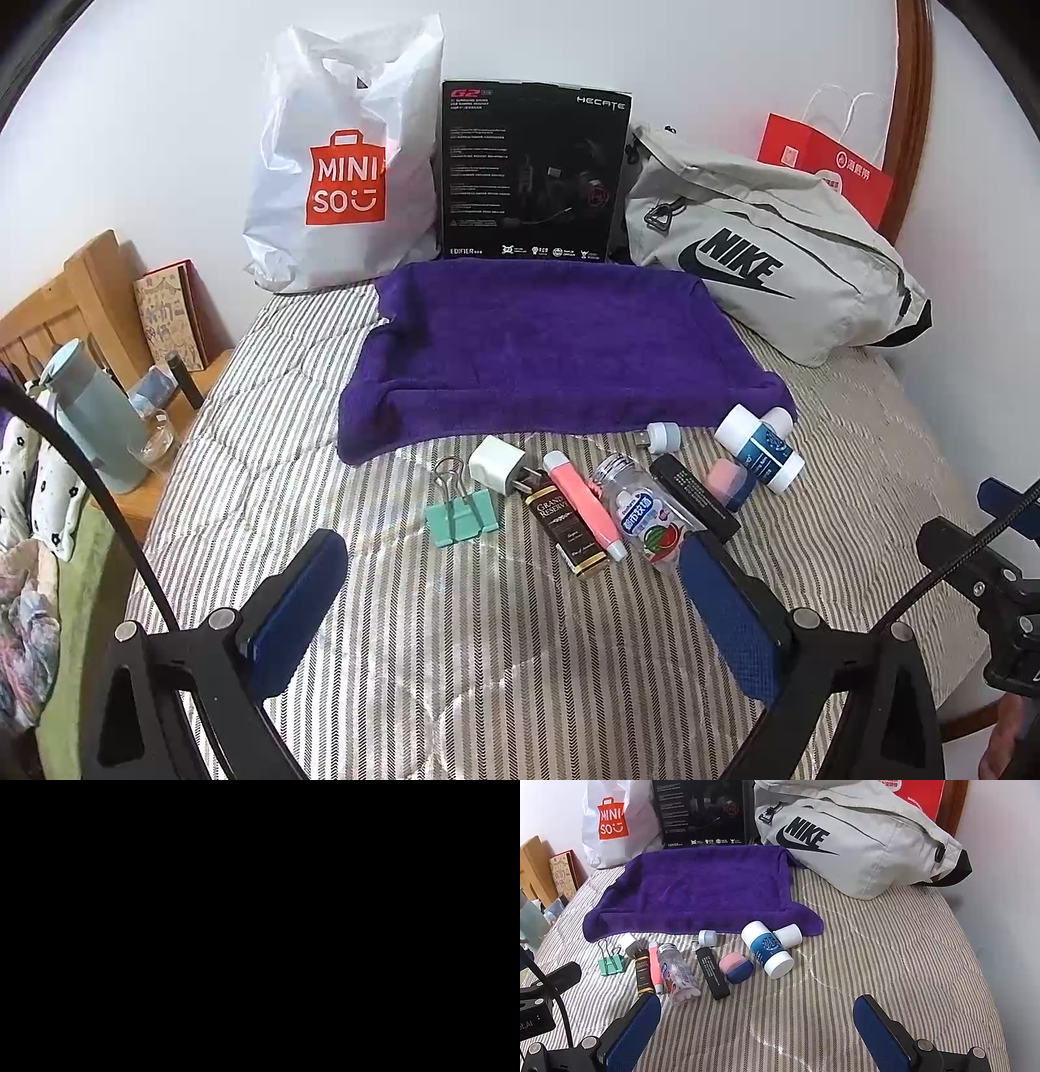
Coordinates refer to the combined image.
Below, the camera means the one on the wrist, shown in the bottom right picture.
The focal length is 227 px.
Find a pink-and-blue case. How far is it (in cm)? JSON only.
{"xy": [736, 967], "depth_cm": 27.1}
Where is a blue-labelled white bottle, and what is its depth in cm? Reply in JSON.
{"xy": [768, 950], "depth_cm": 26.9}
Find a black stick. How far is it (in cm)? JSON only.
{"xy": [713, 972], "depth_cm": 27.5}
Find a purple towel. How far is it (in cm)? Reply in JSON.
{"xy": [698, 890], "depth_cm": 39.9}
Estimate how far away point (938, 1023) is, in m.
0.21
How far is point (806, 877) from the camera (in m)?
0.43
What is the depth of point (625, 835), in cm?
42.1
